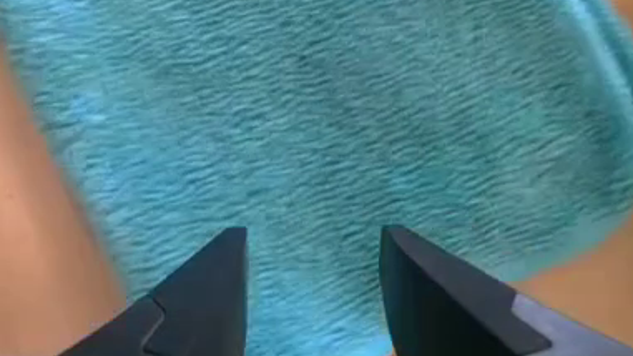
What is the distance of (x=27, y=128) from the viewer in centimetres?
14.2

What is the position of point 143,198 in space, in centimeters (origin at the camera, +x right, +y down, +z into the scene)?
(-4.6, 0.6, 14.0)

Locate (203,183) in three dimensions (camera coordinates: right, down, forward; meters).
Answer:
(-0.030, 0.001, 0.142)

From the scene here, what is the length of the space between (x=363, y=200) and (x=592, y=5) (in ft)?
0.27

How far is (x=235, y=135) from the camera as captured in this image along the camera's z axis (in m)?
0.14

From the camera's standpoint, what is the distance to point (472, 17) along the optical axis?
153 mm

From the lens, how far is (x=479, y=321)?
0.229 ft

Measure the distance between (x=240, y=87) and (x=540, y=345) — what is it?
10.2cm

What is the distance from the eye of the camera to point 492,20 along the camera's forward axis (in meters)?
0.15

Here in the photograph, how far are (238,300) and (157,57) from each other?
0.08m

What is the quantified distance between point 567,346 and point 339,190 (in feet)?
0.28

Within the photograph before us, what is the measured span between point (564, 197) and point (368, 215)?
2.10 inches

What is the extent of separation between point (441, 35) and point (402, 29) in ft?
0.04

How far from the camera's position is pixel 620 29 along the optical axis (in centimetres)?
15.3

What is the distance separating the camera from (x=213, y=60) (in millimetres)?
144

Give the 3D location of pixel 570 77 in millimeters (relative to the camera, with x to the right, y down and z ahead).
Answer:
(69, -28, 153)

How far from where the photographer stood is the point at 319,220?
0.15 m

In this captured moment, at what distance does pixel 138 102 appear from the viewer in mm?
142
